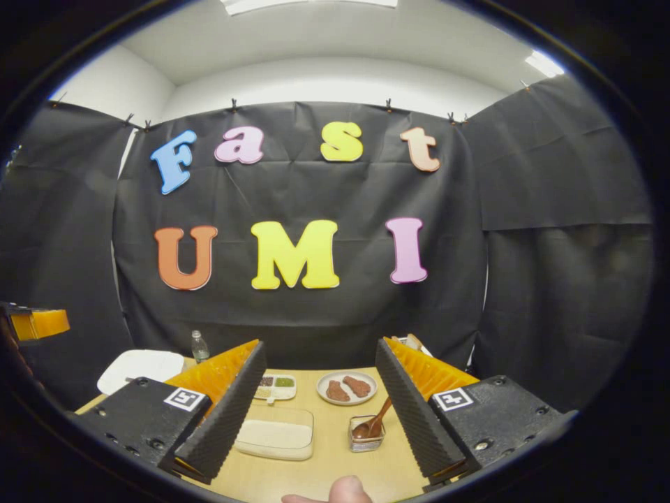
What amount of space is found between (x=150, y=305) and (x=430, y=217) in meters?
1.321

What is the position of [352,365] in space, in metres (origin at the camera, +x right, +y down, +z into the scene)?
(0.081, 0.541, 0.837)

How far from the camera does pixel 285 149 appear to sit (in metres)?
0.894

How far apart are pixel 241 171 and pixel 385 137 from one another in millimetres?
714

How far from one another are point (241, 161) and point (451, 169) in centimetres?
101.3

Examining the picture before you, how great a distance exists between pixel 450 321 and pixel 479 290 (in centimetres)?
22.7

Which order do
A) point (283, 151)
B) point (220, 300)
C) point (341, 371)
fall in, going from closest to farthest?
point (341, 371), point (220, 300), point (283, 151)

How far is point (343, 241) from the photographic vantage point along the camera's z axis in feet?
2.941

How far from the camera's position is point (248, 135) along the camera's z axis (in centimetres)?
86.1

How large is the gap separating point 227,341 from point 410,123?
151.4 cm

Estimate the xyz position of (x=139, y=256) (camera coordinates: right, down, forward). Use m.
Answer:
(-0.837, 0.017, 0.691)

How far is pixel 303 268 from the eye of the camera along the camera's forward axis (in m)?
0.872

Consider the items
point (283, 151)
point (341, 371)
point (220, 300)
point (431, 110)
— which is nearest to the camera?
point (341, 371)

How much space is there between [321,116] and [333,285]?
3.024 feet

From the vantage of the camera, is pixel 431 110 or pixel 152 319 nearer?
pixel 152 319

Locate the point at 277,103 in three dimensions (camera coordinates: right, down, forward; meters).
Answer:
(-0.280, -0.885, 0.901)

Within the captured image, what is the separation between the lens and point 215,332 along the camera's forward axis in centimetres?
77.8

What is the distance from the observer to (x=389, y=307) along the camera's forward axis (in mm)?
879

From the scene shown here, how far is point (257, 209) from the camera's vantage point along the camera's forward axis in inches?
33.80

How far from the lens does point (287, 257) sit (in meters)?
0.866

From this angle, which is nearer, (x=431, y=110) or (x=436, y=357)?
(x=436, y=357)

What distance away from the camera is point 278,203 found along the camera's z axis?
87.7 centimetres
